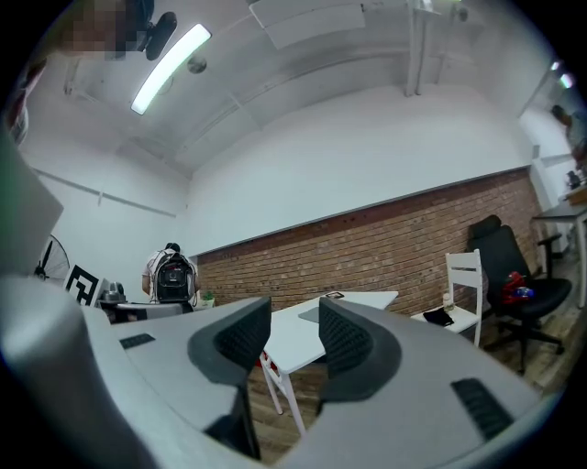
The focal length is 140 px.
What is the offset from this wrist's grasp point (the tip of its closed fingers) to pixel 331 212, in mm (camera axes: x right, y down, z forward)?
(346, -224, 1106)

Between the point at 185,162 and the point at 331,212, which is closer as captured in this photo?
the point at 331,212

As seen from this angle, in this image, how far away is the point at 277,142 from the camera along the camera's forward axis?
1623mm

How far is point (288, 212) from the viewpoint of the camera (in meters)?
1.373

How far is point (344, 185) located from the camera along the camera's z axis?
1205mm

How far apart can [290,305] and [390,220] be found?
1280mm

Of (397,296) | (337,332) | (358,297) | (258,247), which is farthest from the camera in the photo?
(258,247)

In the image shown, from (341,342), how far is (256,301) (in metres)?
0.066

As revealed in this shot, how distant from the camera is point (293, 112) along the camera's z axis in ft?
5.427

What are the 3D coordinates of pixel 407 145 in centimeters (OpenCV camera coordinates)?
(113.9, -86.1, 101.4)

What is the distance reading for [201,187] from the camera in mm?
2127

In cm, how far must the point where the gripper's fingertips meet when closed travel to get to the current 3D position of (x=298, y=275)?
130.5

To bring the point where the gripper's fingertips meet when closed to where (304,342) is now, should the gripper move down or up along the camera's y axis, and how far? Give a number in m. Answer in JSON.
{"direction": "down", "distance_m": 0.374}

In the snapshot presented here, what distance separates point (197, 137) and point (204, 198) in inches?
40.98

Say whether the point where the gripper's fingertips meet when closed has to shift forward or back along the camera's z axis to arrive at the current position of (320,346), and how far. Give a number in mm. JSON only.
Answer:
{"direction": "forward", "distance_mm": 289}

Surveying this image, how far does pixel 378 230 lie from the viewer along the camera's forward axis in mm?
1148

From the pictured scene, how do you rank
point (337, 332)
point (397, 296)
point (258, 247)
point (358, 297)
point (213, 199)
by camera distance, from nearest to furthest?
point (337, 332), point (358, 297), point (397, 296), point (258, 247), point (213, 199)

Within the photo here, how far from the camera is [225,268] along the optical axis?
1742mm

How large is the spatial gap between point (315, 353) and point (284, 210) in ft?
3.966

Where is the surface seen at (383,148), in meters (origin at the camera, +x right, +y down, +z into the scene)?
(0.890, -0.815, 1.107)

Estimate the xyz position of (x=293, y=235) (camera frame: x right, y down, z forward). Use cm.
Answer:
(-0.9, 5.2, 145.7)

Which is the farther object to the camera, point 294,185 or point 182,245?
point 182,245

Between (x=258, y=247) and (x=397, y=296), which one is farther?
(x=258, y=247)

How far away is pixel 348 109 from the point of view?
4.364ft

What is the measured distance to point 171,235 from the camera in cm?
181.5

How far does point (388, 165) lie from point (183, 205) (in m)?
3.118

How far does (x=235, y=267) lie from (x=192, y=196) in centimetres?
168.8
